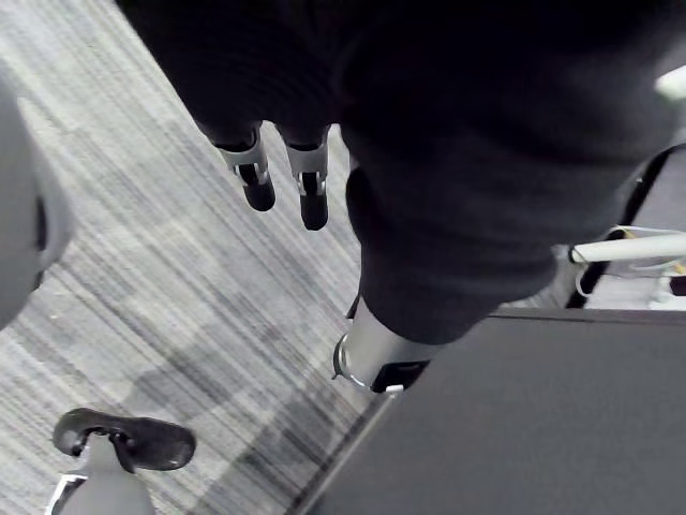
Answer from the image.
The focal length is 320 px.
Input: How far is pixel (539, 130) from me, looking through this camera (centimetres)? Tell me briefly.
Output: Roughly 4.3 centimetres from the viewpoint.
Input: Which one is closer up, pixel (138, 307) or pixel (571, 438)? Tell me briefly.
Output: That would be pixel (571, 438).
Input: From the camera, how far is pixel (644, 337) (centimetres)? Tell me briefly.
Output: 25.6 centimetres from the camera.
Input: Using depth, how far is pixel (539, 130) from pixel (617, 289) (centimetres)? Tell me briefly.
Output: Roughly 108.3 centimetres.
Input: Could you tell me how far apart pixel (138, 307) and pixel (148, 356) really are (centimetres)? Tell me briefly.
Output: Looks like 7.8 centimetres.
